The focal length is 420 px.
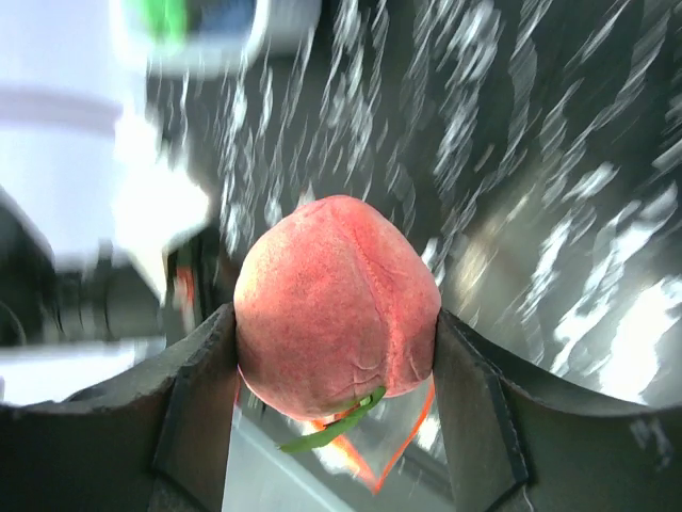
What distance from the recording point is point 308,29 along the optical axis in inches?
16.20

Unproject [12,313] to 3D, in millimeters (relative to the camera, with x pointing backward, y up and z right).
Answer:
(-201, -25, -162)

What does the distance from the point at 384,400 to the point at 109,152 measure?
59.8 cm

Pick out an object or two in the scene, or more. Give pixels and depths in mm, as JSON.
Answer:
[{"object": "pink peach", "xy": [336, 304], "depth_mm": 117}]

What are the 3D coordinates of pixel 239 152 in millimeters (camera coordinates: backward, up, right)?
(-534, 139, -136)

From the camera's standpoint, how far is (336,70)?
0.42m

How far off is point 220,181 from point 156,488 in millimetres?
538

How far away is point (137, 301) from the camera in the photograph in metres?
0.25

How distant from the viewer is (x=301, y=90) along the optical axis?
17.78 inches

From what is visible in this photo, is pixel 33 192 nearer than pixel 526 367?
No

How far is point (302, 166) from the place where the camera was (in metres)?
0.47

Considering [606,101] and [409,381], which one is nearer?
[409,381]

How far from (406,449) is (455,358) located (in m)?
0.38

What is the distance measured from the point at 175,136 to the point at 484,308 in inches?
20.07

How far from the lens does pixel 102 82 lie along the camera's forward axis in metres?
0.65

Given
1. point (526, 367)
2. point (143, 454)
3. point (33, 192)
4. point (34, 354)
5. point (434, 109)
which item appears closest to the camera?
point (143, 454)

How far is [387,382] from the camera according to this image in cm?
12.3

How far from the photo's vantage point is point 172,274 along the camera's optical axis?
0.23 m
